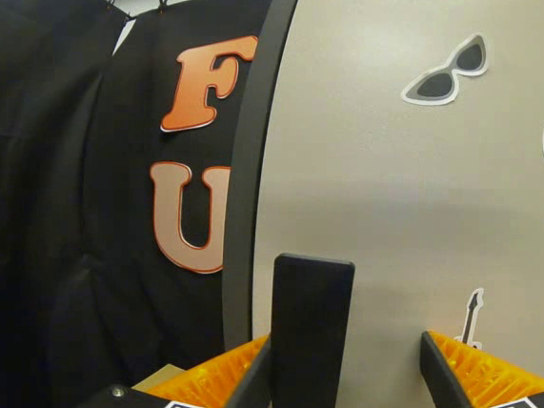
[request] depth from camera for the spot at (182,309)
[reply] About 0.842 m
[request] depth from camera for the spot at (217,66)
[reply] About 0.838 m
[request] Report the depth value at the spot at (513,212).
[reply] About 0.113 m
[request] Give me the difference in range between the spot at (109,324) and the spot at (481,141), the first being farther.
[reply] About 0.765 m
[request] Does the spot at (529,214) appear closer to the camera than the spot at (194,321) in this picture? True or false?
[reply] True
[request] What's the length of the vector from the spot at (217,66) to the spot at (109,324)?
[reply] About 0.990 m
[request] What is the distance between the spot at (529,214) and the spot at (182,309), measured point to point?
[reply] About 0.896 m
[request] If you measured straight from the spot at (194,321) to the spot at (481,141) with a ruler, what would you get?
[reply] About 0.881 m
